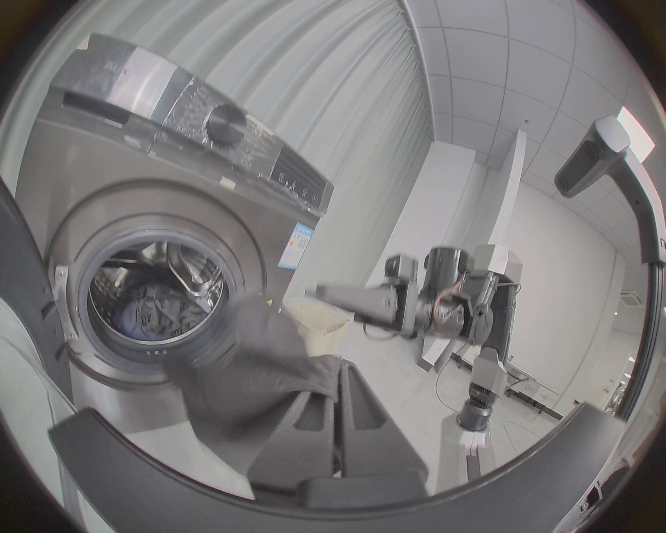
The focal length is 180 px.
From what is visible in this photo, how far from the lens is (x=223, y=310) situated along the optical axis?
374mm

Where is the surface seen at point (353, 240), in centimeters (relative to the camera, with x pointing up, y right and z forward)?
(25.6, 21.7, 176.3)

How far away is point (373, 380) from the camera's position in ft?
3.565

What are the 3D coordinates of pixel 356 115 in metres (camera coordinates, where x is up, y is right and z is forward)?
(1.032, 0.170, 1.005)

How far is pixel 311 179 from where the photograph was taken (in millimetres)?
369

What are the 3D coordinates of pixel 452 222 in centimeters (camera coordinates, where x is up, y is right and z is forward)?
(63.6, 176.4, 228.4)

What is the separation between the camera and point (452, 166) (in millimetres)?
2200

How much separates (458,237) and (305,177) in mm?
2683

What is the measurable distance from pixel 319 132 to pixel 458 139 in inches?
100.52

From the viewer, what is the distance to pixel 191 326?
413 millimetres

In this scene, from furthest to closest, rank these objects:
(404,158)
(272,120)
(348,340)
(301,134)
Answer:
(404,158)
(348,340)
(301,134)
(272,120)

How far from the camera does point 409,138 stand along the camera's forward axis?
1724 millimetres

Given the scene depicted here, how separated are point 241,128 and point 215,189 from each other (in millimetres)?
100

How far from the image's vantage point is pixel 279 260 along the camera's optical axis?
0.410 meters

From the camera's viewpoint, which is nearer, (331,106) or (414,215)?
(331,106)

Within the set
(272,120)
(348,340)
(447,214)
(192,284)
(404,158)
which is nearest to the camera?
(192,284)

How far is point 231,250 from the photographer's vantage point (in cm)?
31.6

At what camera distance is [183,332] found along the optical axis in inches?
15.57

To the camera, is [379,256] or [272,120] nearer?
[272,120]

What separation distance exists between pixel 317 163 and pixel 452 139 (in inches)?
102.44

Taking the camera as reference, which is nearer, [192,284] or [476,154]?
[192,284]

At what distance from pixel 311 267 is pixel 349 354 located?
2.451ft

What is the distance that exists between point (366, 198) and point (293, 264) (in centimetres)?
137.1
